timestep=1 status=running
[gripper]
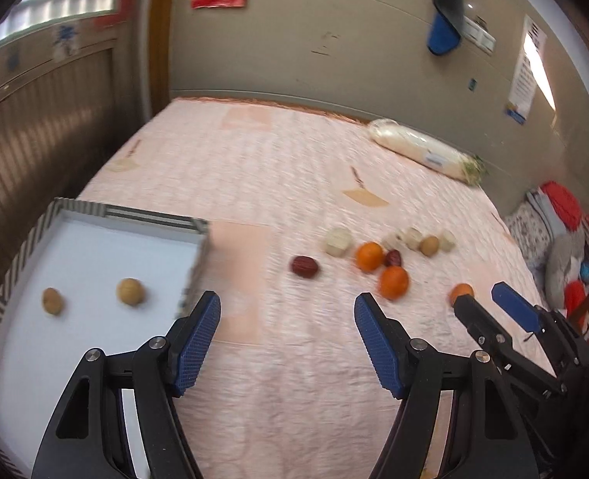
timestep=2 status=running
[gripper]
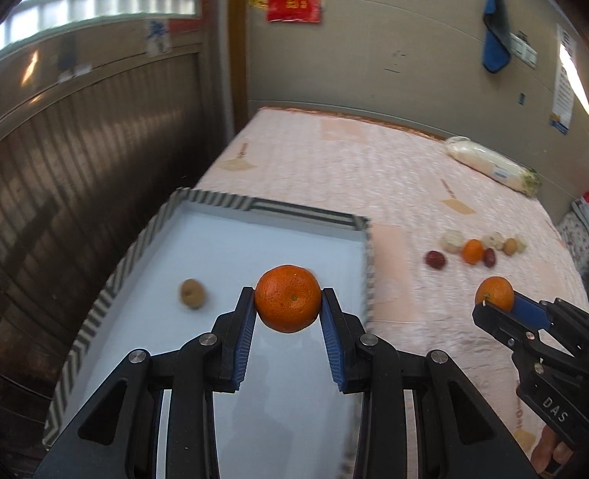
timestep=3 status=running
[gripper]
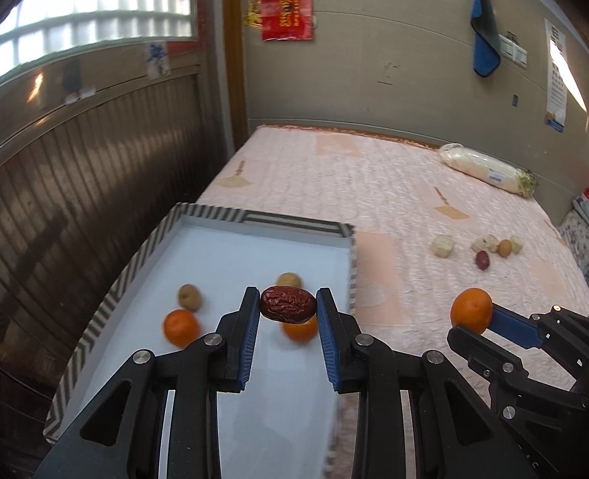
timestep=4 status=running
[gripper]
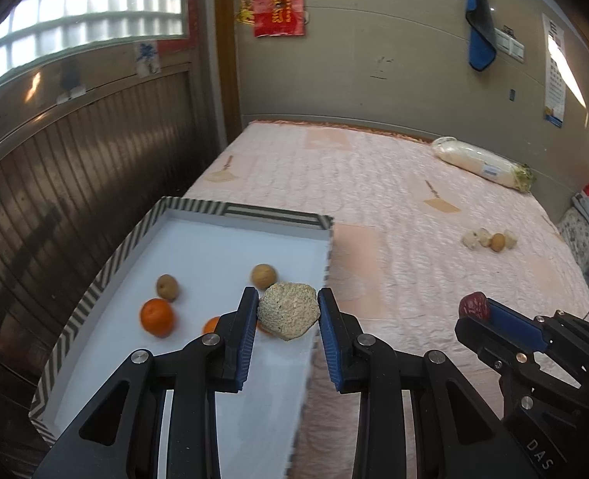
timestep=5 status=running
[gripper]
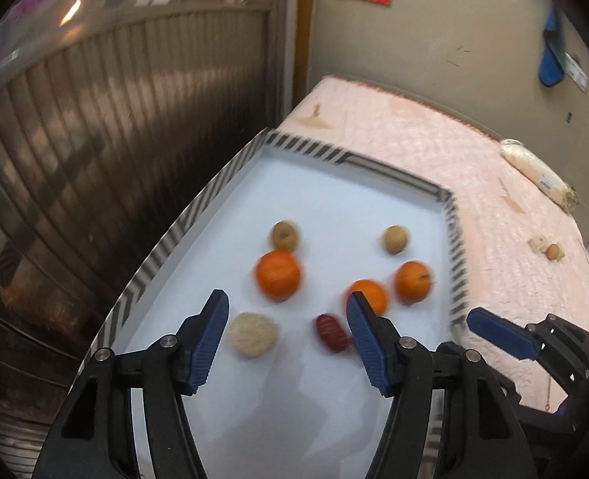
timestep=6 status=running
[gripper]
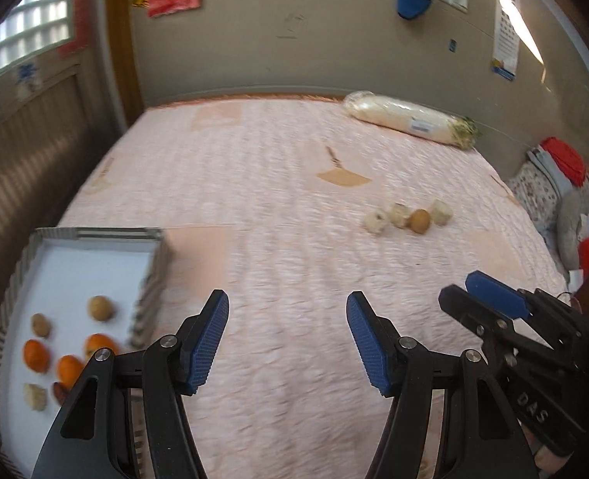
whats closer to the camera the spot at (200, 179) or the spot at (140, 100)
The spot at (200, 179).

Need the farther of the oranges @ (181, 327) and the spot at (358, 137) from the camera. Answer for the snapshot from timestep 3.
The spot at (358, 137).

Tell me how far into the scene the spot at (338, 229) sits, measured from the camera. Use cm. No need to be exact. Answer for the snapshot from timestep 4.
29 cm.

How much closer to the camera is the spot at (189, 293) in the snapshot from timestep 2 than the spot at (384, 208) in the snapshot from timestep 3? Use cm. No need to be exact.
16 cm.

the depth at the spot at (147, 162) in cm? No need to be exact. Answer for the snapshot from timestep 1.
30 cm.

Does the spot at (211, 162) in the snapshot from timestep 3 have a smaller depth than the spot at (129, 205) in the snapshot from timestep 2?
No.

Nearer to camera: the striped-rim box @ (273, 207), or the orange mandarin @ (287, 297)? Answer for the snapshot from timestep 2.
The orange mandarin.

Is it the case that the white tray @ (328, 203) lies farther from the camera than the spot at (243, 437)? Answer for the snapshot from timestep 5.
Yes.

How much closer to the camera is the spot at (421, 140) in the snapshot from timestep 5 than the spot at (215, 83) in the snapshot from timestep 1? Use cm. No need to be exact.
24 cm.

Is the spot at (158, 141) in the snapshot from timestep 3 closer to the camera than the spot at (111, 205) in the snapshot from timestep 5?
No.

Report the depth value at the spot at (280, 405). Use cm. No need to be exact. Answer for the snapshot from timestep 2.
14 cm.

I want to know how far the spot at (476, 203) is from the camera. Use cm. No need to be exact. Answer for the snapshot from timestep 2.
35 cm.

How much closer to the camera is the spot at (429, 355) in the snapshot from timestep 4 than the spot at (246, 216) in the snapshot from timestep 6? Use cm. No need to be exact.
18 cm.

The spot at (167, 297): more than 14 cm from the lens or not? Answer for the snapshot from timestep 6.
Yes.

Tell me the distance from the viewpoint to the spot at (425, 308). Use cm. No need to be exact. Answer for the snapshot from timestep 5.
17 cm.

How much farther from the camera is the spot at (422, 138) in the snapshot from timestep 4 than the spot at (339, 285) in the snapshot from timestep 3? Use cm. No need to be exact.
36 cm.

